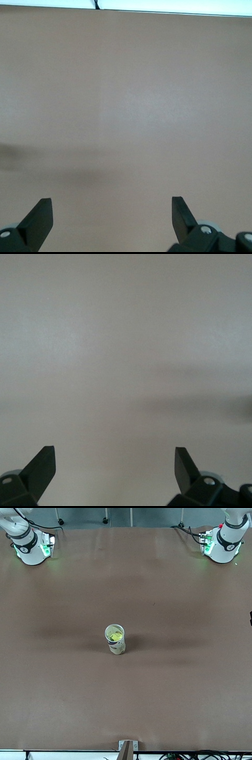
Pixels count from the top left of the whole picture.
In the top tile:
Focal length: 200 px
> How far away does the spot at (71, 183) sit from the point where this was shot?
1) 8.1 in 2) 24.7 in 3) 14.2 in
2
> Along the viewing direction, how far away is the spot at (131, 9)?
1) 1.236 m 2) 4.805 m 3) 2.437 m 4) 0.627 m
4
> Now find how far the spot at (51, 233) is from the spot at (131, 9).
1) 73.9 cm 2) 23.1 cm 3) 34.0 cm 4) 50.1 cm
1
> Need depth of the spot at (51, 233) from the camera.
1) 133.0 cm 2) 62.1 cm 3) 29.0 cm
2
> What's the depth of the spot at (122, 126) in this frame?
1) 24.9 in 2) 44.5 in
1
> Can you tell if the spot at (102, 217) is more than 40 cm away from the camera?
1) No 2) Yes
2
